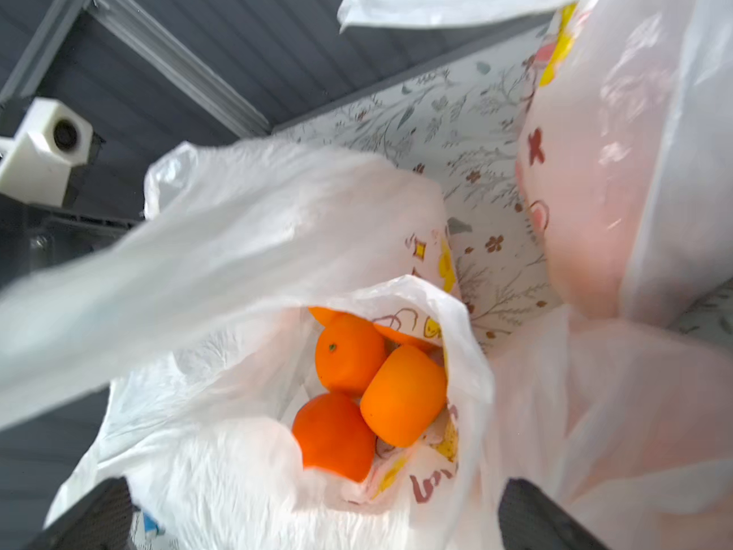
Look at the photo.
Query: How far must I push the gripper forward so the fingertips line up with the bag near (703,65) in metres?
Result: 0.120 meters
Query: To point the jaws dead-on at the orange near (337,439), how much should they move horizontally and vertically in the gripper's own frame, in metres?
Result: 0.013 meters right; 0.159 meters down
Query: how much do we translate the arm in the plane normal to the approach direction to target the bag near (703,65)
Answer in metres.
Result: 0.160 meters right; 0.093 meters up
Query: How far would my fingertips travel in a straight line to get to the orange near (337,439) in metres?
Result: 0.229 meters
